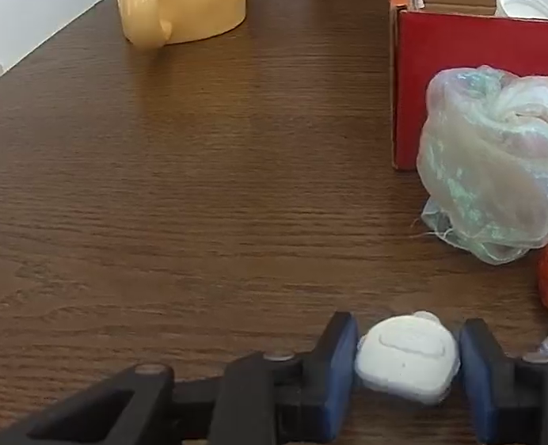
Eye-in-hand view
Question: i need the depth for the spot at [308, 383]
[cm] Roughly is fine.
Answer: That's 11 cm.

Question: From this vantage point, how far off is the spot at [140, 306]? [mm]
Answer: Roughly 199 mm.

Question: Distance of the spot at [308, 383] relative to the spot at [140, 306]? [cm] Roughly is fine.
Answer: Somewhere around 11 cm.

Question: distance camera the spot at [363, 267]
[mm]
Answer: Close to 203 mm.

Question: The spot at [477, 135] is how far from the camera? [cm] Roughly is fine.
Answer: It's roughly 17 cm from the lens.

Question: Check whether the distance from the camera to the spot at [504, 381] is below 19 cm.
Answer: yes

